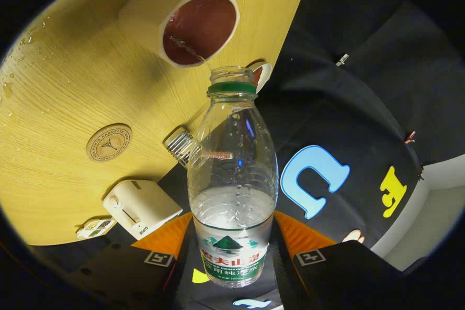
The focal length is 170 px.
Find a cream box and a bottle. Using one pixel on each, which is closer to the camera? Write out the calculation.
Cream box: pixel (141, 207), depth ≈ 32.1 cm
Bottle: pixel (233, 176), depth ≈ 9.4 cm
Depths: 9.4 < 32.1
Closer: bottle
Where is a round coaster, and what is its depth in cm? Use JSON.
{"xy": [109, 142], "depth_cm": 27.3}
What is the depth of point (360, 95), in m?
0.737
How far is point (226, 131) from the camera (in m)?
0.097
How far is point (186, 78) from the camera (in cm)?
36.1
